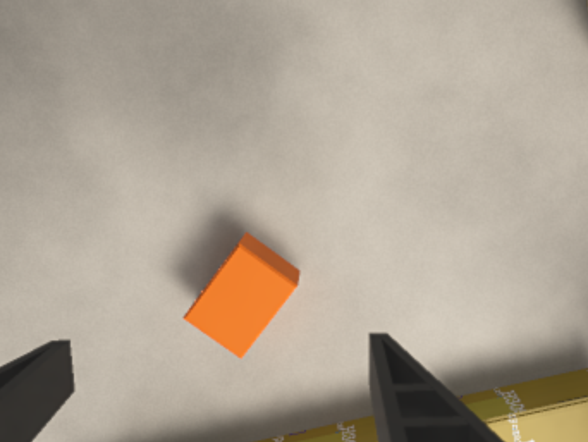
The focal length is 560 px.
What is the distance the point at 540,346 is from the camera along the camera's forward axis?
0.194 metres

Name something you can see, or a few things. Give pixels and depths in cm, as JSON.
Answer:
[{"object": "block", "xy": [243, 296], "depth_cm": 17.7}]

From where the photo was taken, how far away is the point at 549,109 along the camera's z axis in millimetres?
178

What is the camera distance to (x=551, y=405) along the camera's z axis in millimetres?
179

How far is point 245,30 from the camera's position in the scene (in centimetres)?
18.0

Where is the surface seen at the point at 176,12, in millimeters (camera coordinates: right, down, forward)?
(-37, -67, 180)

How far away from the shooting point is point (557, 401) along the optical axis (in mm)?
180

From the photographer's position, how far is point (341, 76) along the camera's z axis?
181 millimetres

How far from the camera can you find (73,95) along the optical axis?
0.187 m

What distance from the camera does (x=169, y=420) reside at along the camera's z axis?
0.679 feet
